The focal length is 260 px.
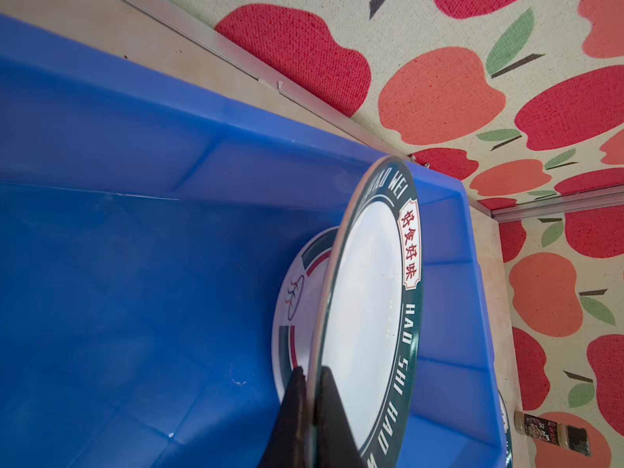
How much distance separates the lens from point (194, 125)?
0.101 meters

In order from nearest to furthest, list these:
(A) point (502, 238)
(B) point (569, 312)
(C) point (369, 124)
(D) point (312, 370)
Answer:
(D) point (312, 370) < (C) point (369, 124) < (B) point (569, 312) < (A) point (502, 238)

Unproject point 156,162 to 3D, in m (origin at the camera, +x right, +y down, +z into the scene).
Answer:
(-0.074, -0.032, 0.124)

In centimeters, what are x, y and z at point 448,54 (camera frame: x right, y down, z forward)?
(14.1, -17.4, 26.8)

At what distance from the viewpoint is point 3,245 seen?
0.119 metres

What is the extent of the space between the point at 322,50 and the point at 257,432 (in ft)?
1.033

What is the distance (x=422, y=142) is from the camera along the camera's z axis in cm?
41.7

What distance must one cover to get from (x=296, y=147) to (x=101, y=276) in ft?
0.404

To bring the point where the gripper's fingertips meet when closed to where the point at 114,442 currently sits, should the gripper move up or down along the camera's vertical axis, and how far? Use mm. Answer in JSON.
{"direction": "down", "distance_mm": 52}

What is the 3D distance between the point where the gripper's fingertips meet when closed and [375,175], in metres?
0.088

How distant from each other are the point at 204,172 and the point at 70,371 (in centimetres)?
11.3

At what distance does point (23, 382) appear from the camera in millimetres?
118

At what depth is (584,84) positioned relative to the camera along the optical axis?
312 millimetres

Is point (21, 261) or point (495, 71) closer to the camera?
point (21, 261)

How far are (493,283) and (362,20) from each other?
58.3 centimetres

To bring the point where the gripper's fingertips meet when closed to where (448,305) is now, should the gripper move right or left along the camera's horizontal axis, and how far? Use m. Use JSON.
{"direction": "right", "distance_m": 0.144}

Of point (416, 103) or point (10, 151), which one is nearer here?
point (10, 151)

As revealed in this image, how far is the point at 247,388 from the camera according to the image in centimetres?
18.6

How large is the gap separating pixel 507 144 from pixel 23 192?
0.569m

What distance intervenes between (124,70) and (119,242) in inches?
3.86

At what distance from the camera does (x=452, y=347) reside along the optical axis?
0.272 meters

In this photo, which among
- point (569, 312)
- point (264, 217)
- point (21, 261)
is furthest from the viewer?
point (569, 312)

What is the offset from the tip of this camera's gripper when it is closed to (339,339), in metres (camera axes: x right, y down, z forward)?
(0.017, 0.008, 0.058)

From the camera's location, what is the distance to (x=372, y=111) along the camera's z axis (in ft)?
1.131

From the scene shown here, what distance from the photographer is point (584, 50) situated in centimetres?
27.0

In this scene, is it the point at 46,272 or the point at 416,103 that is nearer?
the point at 46,272

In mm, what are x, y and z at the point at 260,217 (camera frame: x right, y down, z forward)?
(-42, -13, 210)
